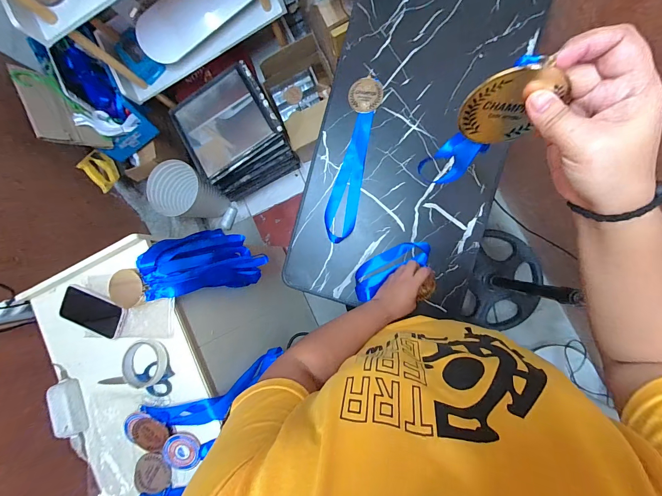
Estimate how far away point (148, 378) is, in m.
0.575
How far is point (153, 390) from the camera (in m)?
0.586
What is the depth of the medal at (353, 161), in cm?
66.9
